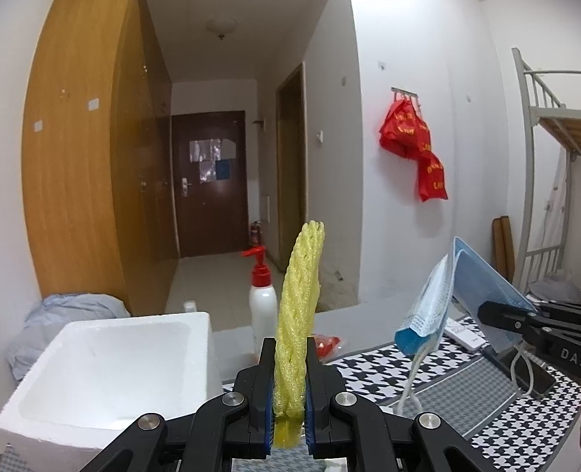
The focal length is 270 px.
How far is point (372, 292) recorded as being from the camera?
1.545 metres

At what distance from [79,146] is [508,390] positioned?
1.721 m

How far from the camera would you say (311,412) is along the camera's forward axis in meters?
0.070

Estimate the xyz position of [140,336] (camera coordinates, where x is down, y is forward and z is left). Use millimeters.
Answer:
(99, 238, 156)

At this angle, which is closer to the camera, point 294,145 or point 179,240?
point 294,145

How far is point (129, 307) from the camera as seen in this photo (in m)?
1.240

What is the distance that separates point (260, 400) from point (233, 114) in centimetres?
398.2

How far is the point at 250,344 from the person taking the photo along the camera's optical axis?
46.7 centimetres

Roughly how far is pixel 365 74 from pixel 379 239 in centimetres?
93.9

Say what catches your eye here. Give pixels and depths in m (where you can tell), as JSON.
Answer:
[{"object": "yellow foam net", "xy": [297, 317]}, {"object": "houndstooth table cover", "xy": [441, 383], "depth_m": 0.331}, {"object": "white foam box", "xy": [108, 366], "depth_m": 0.232}, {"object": "white pump bottle", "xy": [262, 308], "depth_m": 0.355}, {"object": "red bag", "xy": [415, 144], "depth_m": 1.301}, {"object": "blue face mask", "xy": [441, 308], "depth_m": 0.150}]

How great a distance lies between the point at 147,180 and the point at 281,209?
1406mm

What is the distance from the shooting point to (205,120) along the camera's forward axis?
11.322 feet

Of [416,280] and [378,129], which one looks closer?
[378,129]

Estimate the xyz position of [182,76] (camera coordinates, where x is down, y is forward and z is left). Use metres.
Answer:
(-2.206, 3.027, 1.409)

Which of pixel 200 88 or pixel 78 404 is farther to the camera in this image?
pixel 200 88

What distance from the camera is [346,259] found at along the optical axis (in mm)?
1627

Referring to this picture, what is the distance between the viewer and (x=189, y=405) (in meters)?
0.138

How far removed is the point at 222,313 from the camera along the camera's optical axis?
2.114m
